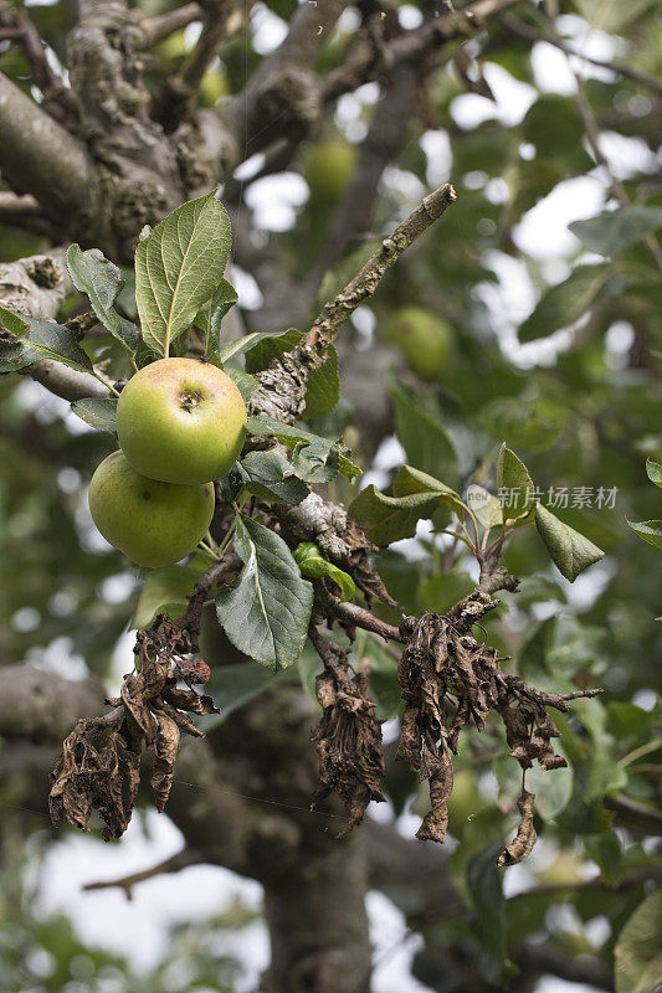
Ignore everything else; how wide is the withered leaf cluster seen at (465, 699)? 93mm.
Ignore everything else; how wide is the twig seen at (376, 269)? 11mm.
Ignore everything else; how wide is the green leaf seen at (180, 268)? 46mm.
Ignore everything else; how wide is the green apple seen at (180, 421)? 63mm.
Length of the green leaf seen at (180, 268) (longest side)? 84mm.
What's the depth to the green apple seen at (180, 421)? 664mm.
